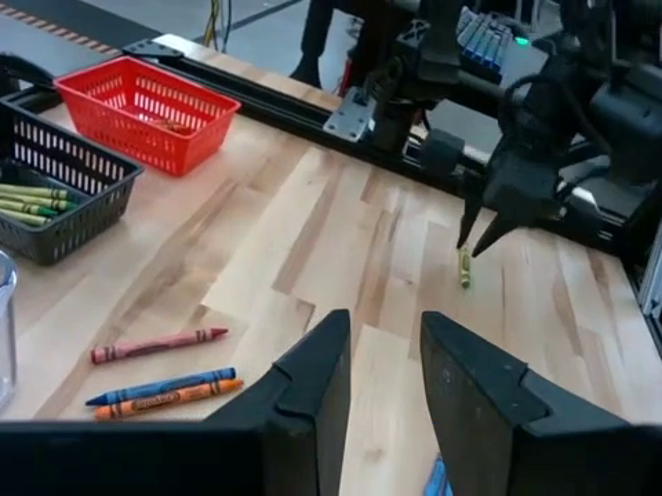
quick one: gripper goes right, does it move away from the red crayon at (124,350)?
yes
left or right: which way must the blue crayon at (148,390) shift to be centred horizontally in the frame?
right
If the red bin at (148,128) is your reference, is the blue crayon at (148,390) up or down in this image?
down
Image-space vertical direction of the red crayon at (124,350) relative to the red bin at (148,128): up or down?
down
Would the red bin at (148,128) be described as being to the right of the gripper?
no
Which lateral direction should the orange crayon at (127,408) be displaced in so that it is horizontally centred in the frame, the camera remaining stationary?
right
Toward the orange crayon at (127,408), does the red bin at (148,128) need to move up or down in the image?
down
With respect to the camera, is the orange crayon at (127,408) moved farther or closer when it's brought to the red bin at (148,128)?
farther
